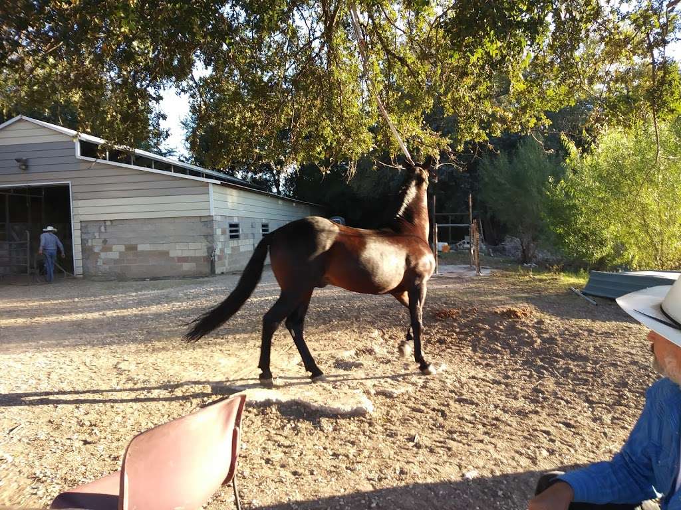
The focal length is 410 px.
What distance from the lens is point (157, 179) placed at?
13680 millimetres

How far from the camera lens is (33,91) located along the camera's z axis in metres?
5.48

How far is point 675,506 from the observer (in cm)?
125

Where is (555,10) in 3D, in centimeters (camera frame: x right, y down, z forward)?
(219, -249, 416)

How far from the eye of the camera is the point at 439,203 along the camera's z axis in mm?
26438

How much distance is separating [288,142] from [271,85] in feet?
3.58

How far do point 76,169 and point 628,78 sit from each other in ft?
50.9

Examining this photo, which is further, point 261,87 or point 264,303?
point 264,303

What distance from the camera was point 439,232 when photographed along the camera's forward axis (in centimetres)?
2659

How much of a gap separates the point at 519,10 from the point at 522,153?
13.7 metres

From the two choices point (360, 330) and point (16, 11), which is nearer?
point (16, 11)

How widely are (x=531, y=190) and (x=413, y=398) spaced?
45.4 feet

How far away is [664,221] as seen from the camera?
28.2ft

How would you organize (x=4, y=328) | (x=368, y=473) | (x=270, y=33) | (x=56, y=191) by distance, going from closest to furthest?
1. (x=368, y=473)
2. (x=270, y=33)
3. (x=4, y=328)
4. (x=56, y=191)

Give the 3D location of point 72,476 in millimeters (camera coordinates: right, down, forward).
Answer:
(-1672, 1382, 2547)

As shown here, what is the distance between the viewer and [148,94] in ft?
18.9

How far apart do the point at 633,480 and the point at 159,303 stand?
9.36 m

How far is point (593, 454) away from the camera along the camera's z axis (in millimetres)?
2869

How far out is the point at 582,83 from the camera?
5.54 m

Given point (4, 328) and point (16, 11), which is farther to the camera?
point (4, 328)

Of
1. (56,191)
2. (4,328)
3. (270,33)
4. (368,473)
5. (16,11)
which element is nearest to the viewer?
(368,473)

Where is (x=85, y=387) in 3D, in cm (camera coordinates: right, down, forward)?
(-254, 132, 407)

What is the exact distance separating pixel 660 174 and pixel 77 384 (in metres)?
10.5
